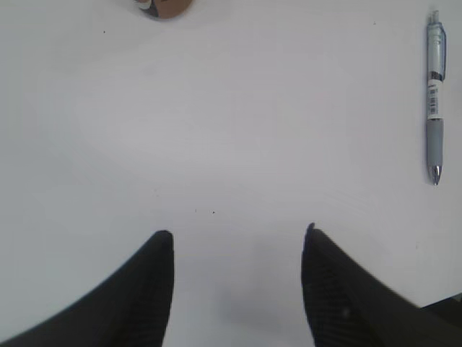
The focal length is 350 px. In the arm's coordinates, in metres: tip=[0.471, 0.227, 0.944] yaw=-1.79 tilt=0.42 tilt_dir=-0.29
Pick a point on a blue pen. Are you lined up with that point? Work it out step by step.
Blue pen: at (434, 101)
Spot straight below the gripper: (228, 209)
Error right in the picture ≈ 0.174 m
Error up in the picture ≈ 0.092 m
Picture right, in the arm's axes = (cos(yaw), sin(yaw)) = (cos(-1.79), sin(-1.79)) = (-0.217, -0.976)
Picture up, in the arm's axes = (-sin(yaw), cos(yaw)) = (0.976, -0.217)
Move = error right · picture right + error up · picture up = 0.174 · (-0.217, -0.976) + 0.092 · (0.976, -0.217) = (0.052, -0.190) m
Goal = tip + move = (0.471, 0.227) + (0.052, -0.190) = (0.523, 0.037) m
Length of the move = √(0.052² + (-0.190)²) = 0.197 m
Lined up (within 0.02 m)? 0.197 ≥ 0.02, so no
